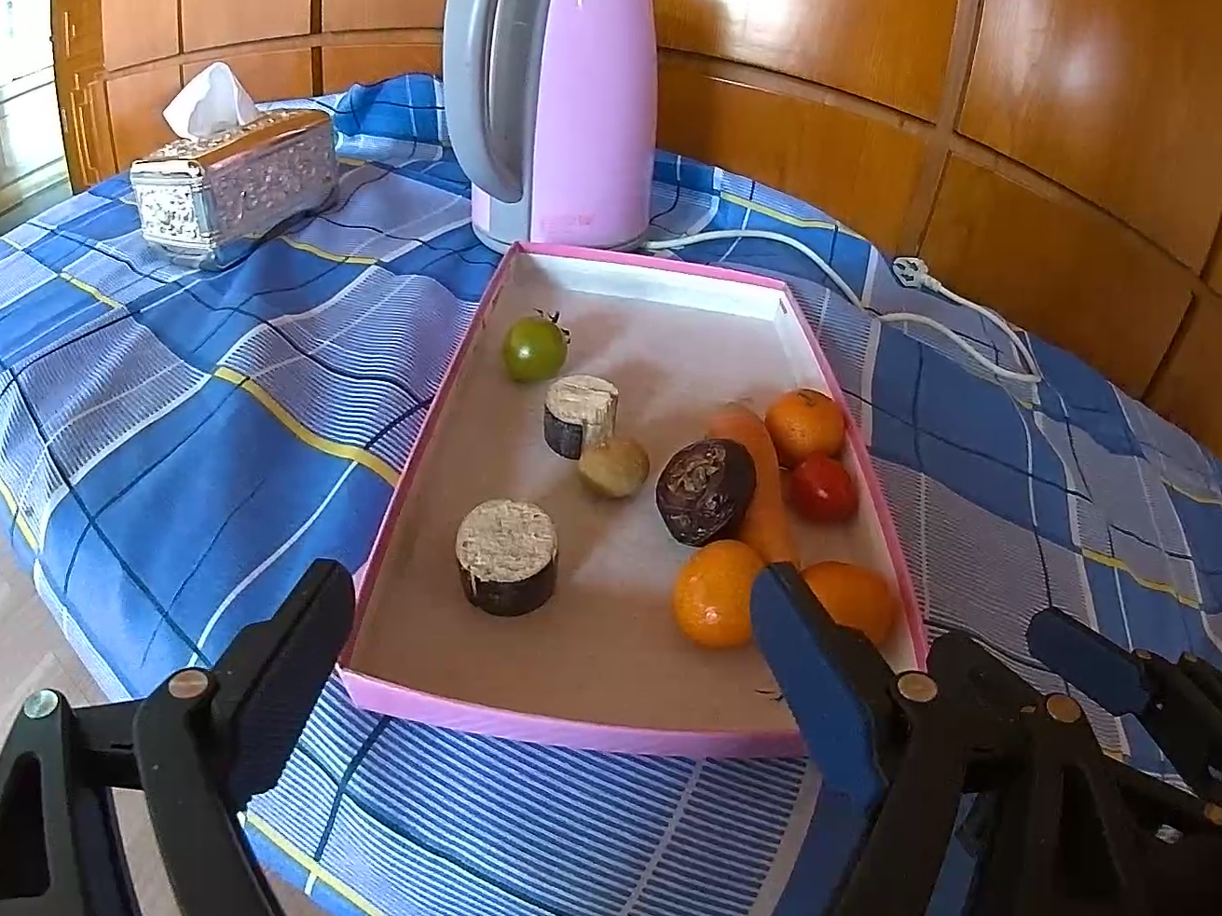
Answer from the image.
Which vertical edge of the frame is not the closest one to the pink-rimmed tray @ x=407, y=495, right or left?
Right.

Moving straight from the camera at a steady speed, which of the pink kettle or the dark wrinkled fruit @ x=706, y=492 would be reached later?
The pink kettle.

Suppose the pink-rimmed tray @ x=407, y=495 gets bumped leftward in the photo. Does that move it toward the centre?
No.

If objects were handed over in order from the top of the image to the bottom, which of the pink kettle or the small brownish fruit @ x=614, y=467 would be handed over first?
The pink kettle.

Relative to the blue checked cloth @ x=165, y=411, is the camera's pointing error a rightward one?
Yes.

